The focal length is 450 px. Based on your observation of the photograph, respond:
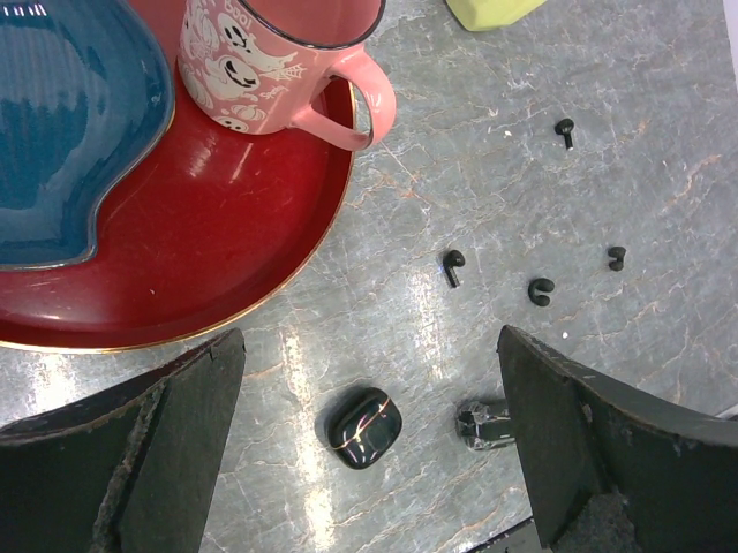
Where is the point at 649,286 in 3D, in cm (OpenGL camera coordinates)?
(31.8, -1.0, -52.0)

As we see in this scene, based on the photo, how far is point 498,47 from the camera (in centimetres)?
43.3

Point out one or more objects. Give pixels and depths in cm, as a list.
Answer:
- red plate (232, 230): 29.3 cm

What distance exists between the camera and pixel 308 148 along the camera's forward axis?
32.2 centimetres

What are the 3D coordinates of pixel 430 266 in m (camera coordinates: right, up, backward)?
(0.045, 0.009, -0.372)

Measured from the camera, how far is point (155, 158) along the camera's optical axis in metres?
0.274

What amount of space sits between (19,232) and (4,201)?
17mm

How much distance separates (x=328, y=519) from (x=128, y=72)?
307mm

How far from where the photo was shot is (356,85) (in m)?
0.224

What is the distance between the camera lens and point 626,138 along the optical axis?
1.716 ft

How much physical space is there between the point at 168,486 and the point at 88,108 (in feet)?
0.745

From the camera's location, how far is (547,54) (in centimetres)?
46.6

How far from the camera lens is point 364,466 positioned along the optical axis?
1.013 ft

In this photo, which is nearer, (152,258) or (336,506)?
(152,258)

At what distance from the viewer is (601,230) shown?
484 mm

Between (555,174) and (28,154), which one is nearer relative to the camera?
(28,154)

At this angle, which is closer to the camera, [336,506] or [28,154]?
[28,154]

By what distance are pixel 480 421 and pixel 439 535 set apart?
0.315 feet
